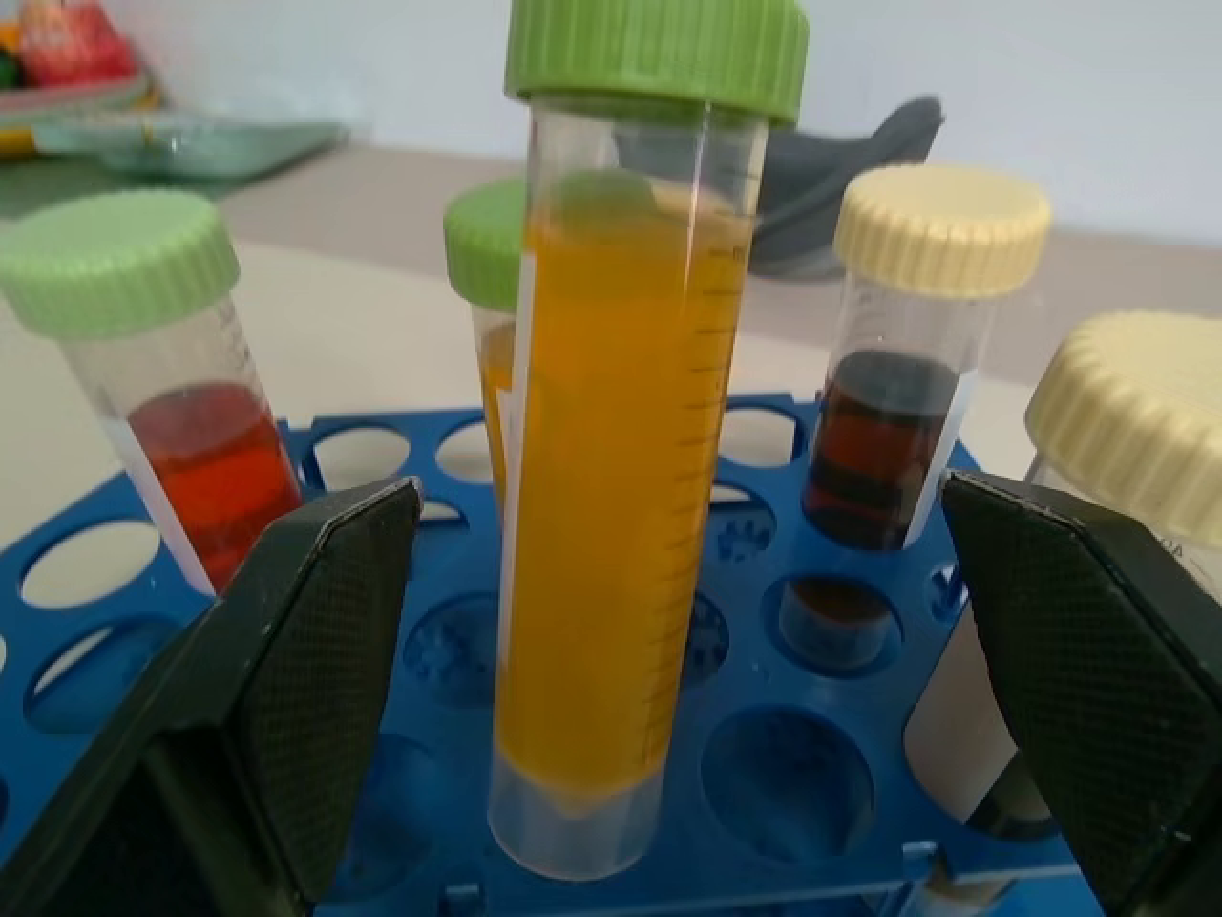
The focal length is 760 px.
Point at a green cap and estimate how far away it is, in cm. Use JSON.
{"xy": [722, 52], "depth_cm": 7.2}
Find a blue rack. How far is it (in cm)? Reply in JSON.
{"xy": [795, 807], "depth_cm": 13.8}
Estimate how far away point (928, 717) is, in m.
0.117
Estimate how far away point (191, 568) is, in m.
0.153
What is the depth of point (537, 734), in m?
0.102
